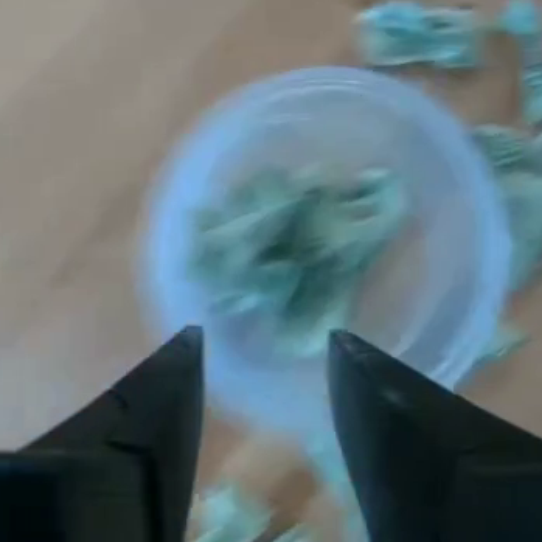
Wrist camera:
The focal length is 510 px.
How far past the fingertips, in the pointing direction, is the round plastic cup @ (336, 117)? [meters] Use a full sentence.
Measured along the approach axis, the fingertips are short of the round plastic cup @ (336, 117) by 0.145 meters.

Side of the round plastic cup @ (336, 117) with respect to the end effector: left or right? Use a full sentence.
With respect to the fingers, the round plastic cup @ (336, 117) is located on the right.

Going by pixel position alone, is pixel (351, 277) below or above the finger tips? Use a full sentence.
Pixel (351, 277) appears above the finger tips in the photo.

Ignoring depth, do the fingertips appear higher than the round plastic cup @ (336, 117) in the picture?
No.

